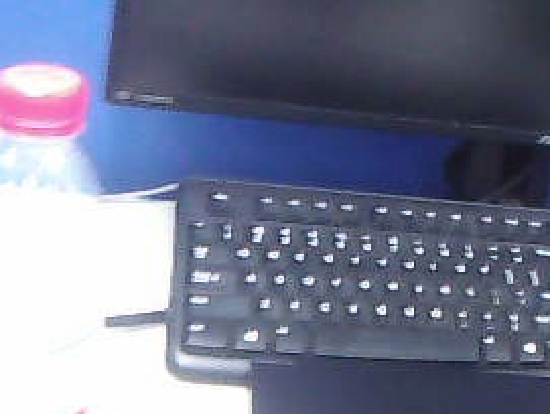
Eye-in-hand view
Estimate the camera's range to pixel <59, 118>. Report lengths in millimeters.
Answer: Its depth is about 354 mm.
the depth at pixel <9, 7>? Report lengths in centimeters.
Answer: It's roughly 65.8 cm from the lens.
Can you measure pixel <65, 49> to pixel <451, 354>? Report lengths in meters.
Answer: approx 0.342 m
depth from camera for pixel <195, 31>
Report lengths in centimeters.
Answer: The depth is 56.0 cm.
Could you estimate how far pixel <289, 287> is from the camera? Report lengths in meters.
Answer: Its depth is about 0.606 m.
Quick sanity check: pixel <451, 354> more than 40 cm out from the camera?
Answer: yes
